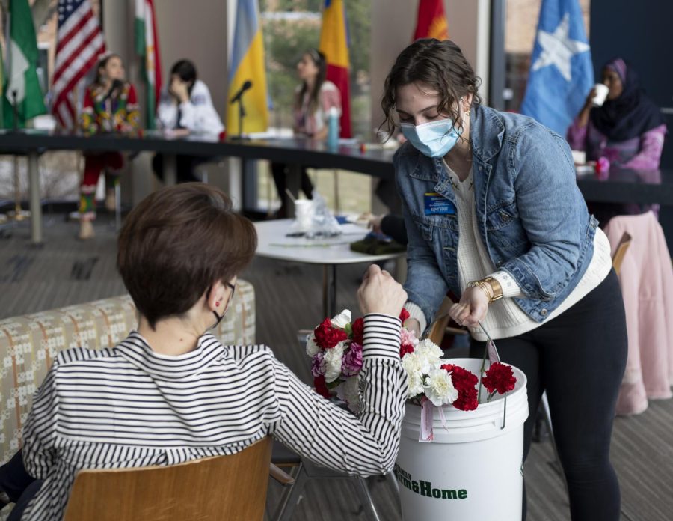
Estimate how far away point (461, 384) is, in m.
1.617
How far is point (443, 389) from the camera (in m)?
1.604
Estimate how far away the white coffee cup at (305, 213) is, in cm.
364.3
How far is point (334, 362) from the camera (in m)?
1.659
